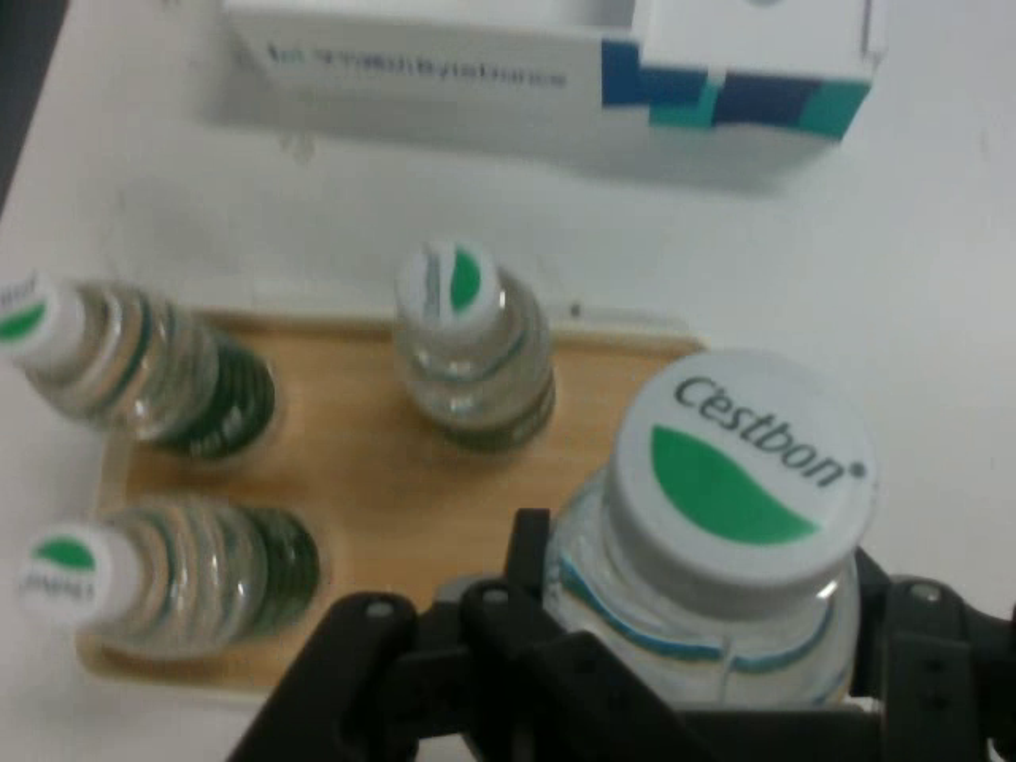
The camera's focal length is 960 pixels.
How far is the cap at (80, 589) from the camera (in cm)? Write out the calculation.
True size ≈ 3.0 cm
Opposite edges: (80, 524), (80, 626)
Apparent size = 626 - 524 = 102 px
Depth = focal length × true size / apparent size = 960 × 3.0 / 102 = 28.2 cm
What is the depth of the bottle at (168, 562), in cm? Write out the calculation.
True size ≈ 5.7 cm
Opposite edges: (168, 496), (168, 659)
Apparent size = 659 - 496 = 163 px
Depth = focal length × true size / apparent size = 960 × 5.7 / 163 = 33.6 cm
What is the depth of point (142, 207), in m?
0.515
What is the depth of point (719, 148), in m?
0.490
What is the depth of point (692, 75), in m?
0.446
